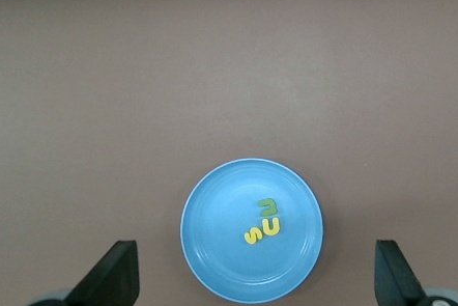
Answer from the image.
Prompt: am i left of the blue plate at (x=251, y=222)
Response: No.

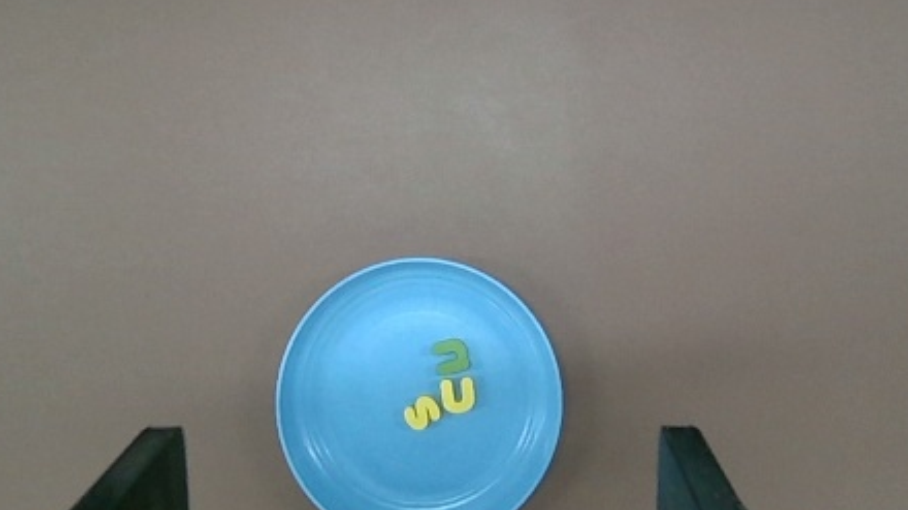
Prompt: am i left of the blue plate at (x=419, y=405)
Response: No.

